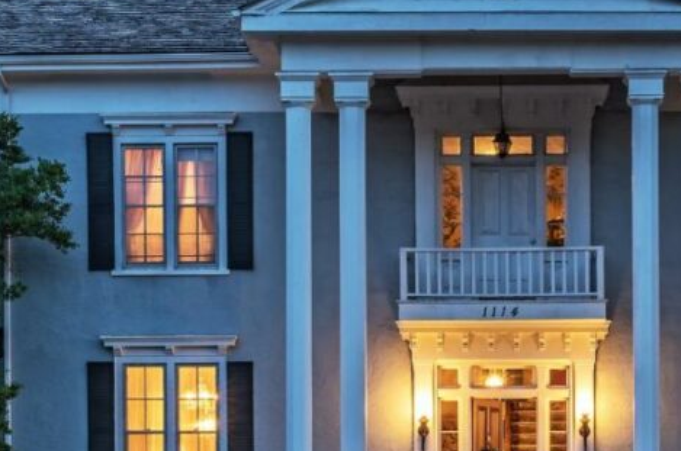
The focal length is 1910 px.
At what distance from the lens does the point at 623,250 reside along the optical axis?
2661 centimetres

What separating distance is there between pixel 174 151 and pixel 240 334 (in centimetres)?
271

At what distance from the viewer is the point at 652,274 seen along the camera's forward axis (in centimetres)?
2487

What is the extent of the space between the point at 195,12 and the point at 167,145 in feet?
7.86

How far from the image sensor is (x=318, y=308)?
26755 millimetres

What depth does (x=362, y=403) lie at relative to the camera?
2524 centimetres

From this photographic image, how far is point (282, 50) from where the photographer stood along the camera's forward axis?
25.4m

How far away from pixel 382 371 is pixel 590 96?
4829 mm

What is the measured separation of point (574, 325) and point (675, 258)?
1.77 m

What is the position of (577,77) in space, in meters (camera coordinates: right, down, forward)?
(3.23, -2.03, 25.96)

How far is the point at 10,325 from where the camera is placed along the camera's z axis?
2705 cm

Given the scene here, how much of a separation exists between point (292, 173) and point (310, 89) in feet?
3.73

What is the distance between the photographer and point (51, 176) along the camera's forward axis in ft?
85.7

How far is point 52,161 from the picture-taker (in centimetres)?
2688

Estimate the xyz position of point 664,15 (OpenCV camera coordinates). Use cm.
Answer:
(422, -275, 2472)

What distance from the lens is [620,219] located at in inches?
1048

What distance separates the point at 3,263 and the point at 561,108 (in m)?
8.06

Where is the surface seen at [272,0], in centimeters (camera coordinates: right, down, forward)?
(-88, -293, 2498)
